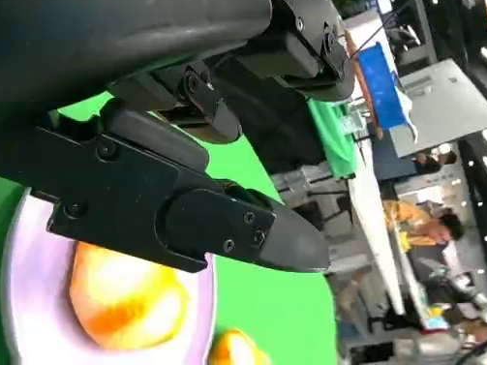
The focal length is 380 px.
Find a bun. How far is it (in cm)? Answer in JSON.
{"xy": [124, 292], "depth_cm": 22.5}
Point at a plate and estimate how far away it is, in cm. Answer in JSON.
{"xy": [22, 288], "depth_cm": 20.0}
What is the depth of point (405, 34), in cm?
580.8
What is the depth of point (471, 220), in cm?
514.3
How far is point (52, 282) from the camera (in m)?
0.225
